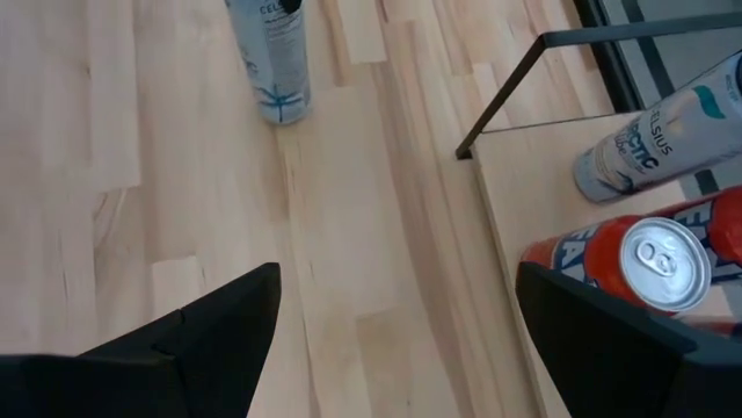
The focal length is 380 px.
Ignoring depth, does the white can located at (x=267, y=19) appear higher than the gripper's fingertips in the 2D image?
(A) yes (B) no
(A) yes
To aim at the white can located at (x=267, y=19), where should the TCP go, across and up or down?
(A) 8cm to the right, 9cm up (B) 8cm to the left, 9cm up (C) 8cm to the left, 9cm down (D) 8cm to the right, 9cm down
(B) 8cm to the left, 9cm up
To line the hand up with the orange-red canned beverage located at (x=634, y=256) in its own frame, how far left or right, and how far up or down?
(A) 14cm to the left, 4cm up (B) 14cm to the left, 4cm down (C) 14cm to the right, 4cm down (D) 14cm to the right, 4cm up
(C) 14cm to the right, 4cm down
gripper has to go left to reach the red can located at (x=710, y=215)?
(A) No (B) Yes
(A) No
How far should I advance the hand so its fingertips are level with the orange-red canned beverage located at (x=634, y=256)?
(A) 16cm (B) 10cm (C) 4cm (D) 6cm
(B) 10cm
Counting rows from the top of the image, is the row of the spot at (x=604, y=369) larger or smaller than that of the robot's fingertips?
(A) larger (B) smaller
(A) larger
